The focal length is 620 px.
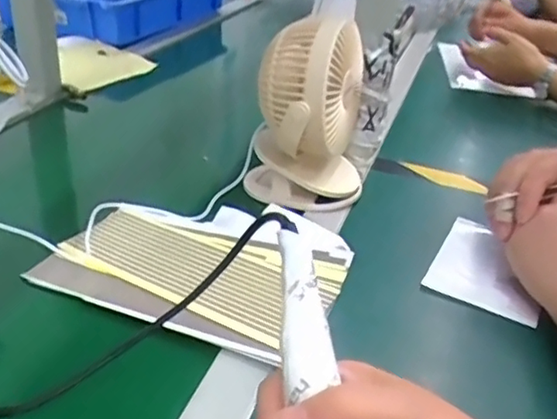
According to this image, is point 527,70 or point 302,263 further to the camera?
point 527,70

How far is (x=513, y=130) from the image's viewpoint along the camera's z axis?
101.7cm

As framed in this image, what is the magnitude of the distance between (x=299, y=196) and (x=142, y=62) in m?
0.528

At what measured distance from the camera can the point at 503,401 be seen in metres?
0.507

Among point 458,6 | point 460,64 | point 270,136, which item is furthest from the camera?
point 458,6

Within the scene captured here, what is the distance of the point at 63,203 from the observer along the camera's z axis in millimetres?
940

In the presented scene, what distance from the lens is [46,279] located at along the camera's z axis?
50.4 cm

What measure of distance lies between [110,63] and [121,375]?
721 millimetres

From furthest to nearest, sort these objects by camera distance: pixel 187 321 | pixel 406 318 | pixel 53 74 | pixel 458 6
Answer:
pixel 458 6, pixel 53 74, pixel 406 318, pixel 187 321

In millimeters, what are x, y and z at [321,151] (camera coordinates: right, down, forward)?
(41, -56, 599)

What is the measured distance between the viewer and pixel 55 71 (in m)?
0.857

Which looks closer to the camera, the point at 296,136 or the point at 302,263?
the point at 302,263

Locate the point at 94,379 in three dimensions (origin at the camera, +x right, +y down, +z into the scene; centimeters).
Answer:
(-13.1, 12.1, 44.0)

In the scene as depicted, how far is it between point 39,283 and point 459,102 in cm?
79.2

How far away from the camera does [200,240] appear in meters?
0.563

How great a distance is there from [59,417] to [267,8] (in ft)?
4.102

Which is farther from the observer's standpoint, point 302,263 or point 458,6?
point 458,6

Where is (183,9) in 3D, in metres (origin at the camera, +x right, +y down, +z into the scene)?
(-0.196, -0.410, 1.263)

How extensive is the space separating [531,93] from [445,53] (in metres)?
0.218

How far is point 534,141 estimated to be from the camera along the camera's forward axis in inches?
39.95

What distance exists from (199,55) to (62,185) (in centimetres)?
49.8

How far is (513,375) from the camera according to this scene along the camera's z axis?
0.500 meters

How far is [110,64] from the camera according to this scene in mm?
1033
